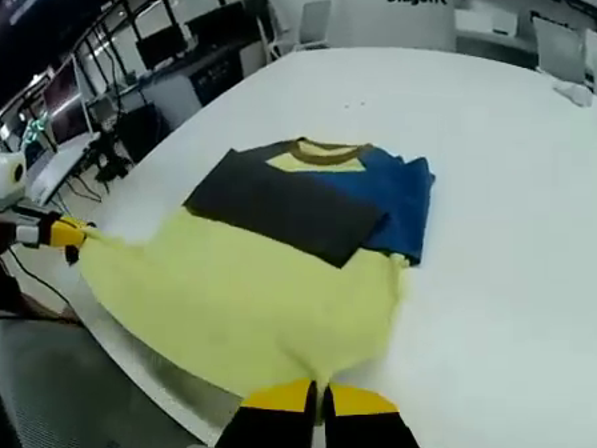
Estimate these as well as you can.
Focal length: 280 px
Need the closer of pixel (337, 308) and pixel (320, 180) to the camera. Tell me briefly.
Pixel (337, 308), I think.

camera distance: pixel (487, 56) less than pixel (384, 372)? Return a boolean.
false

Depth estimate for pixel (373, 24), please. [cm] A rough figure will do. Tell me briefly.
Its depth is about 207 cm.

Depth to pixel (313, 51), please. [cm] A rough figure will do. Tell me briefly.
I'd say 100 cm.

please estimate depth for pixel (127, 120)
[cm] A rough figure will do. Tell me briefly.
It's roughly 222 cm from the lens.

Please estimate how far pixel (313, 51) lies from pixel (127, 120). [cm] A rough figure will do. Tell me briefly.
Approximately 212 cm.

